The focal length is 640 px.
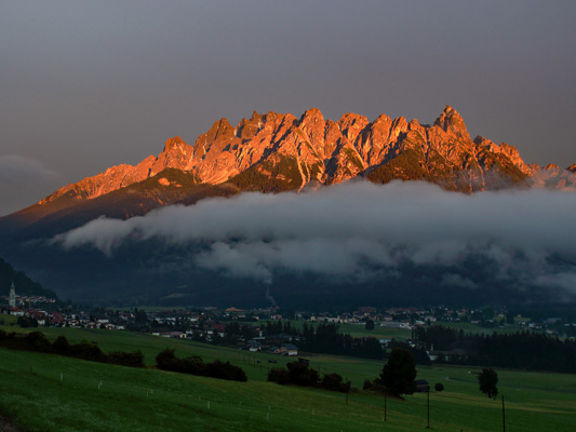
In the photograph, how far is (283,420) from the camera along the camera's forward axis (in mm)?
64879

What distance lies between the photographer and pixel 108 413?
50.1m

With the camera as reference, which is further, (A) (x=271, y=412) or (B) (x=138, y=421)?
(A) (x=271, y=412)

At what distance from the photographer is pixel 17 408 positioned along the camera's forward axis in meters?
45.7

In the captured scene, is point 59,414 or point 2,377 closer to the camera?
point 59,414

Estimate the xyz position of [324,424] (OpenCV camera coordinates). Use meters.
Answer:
(3.83, 21.85, 66.60)

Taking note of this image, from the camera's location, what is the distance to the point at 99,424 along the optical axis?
45557 millimetres

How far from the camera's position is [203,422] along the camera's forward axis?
2144 inches

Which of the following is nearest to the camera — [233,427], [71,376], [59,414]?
[59,414]

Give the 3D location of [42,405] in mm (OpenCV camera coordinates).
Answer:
(-18517, 14300, 47892)

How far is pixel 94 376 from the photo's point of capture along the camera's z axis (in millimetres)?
79133

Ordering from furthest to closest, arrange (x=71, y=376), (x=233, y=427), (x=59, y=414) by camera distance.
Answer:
(x=71, y=376), (x=233, y=427), (x=59, y=414)

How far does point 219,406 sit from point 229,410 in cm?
399

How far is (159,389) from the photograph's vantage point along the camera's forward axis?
77948mm

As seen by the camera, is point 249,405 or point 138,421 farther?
point 249,405

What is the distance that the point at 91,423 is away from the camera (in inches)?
1782

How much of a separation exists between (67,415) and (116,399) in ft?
37.4

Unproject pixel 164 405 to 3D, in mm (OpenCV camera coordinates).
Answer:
(-11506, 17687, 59323)

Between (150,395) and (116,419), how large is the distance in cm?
1735

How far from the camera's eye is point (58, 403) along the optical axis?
4993 cm

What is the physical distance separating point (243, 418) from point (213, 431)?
9.59 m

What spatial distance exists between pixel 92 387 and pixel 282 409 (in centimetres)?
2549

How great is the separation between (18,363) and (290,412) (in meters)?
32.8
